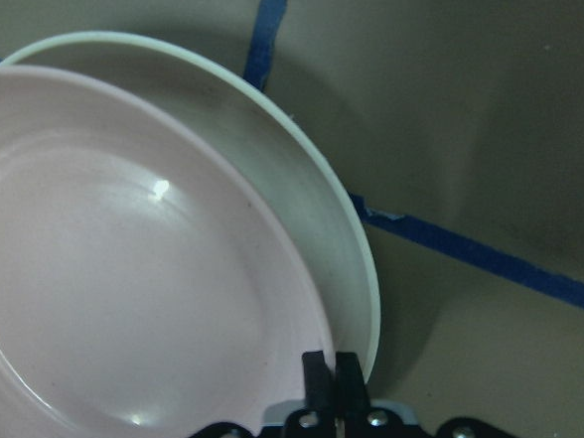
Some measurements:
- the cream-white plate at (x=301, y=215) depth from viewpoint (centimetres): 18.2
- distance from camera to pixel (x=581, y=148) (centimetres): 15.1
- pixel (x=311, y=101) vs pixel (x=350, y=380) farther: pixel (x=311, y=101)
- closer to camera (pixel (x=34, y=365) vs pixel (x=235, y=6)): pixel (x=235, y=6)
